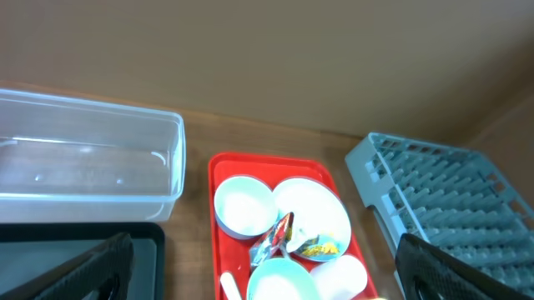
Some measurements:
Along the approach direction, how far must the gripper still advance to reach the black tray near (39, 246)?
20.4 cm.

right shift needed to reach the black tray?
No.

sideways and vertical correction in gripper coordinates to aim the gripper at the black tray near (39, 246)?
Left 31.7 cm, then down 21.1 cm.

